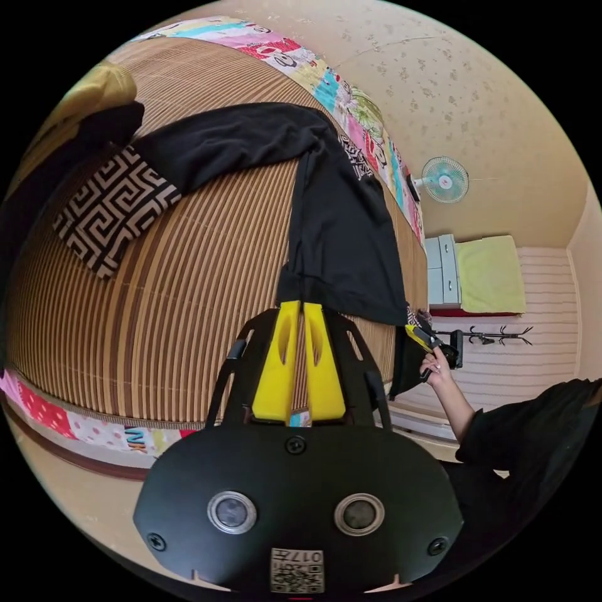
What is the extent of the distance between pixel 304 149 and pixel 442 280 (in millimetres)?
2462

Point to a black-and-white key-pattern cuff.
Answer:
(113, 207)

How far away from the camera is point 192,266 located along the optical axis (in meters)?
0.210

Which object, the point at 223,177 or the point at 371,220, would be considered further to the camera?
the point at 371,220

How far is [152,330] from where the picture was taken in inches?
6.72

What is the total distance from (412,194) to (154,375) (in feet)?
6.153

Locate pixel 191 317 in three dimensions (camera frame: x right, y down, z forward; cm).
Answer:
(-14.4, 2.0, 20.7)

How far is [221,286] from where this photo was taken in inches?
9.37

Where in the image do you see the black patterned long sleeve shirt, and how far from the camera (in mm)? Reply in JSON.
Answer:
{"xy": [339, 233], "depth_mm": 420}

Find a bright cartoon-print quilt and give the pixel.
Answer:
(351, 107)

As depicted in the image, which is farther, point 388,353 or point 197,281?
point 388,353

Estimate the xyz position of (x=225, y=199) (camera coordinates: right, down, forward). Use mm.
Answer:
(-119, -160, 240)

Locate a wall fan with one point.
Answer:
[444, 180]

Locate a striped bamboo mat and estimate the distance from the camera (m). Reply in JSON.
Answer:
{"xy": [188, 301], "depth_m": 0.206}

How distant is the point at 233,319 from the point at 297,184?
30.0cm

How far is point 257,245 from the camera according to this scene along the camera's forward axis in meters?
0.279

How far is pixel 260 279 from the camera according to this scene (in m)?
0.281

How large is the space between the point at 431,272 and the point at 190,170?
2700mm

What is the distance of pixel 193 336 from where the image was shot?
0.207 metres

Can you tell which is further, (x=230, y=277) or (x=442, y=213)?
(x=442, y=213)

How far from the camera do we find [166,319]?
18.4cm

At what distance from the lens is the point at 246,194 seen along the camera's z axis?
0.865ft
